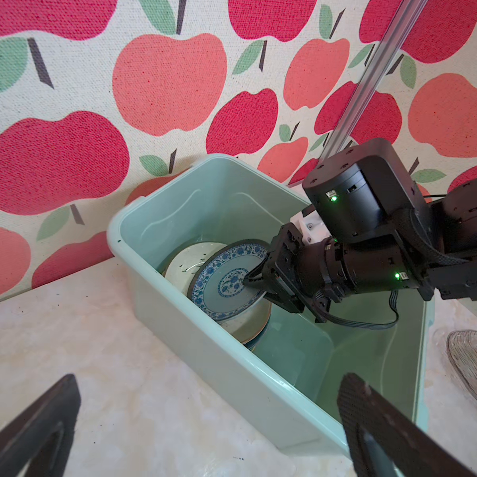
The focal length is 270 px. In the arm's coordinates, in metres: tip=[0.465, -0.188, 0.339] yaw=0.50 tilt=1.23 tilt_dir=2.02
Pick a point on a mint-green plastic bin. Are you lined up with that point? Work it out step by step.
Mint-green plastic bin: pixel (222, 202)
Going straight down, the gripper lands at: (168, 471)
Gap right in the image ≈ 0.059 m
Gap up in the image ≈ 0.346 m
Image right, in the arm's axes = (cos(yaw), sin(yaw)) = (cos(0.50), sin(0.50)) = (0.878, 0.479)
Image up, in the arm's axes = (-sin(yaw), cos(yaw)) = (-0.479, 0.878)
Move = gap right × image right + gap up × image up = 0.059 × (0.878, 0.479) + 0.346 × (-0.479, 0.878) = (-0.114, 0.332) m
Target = tip + move = (0.465, -0.188) + (-0.114, 0.332) = (0.351, 0.144) m
Distance to move = √((-0.114)² + 0.332²) = 0.351 m
Lined up (within 0.02 m)? 0.351 ≥ 0.02, so no
